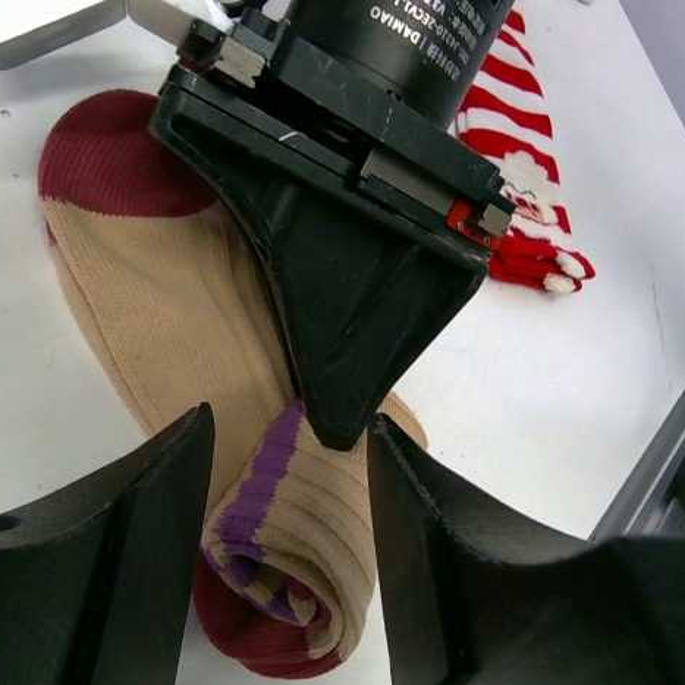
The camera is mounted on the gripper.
How far into the scene is the coil at (292, 565), counting from the camera? Give it in inches. Use a full sentence.
Answer:
From the viewpoint of this photo, the coil at (292, 565) is 6.2 in away.
How much farther forward along the tool axis is the tan sock at (160, 317) than the fingertips? Give it in inches. Use a full sentence.
Answer:
Looking down the gripper's axis, the fingertips are behind the tan sock at (160, 317) by 1.9 in.
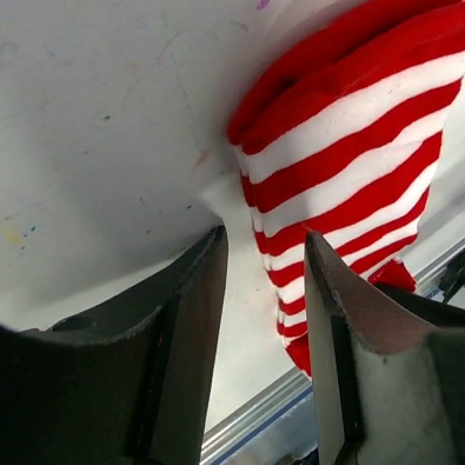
How far into the scene is the striped sock at (360, 147), counting from the camera? Give it in inches. Use a full sentence.
Answer:
From the viewpoint of this photo, the striped sock at (360, 147) is 5.4 in away.
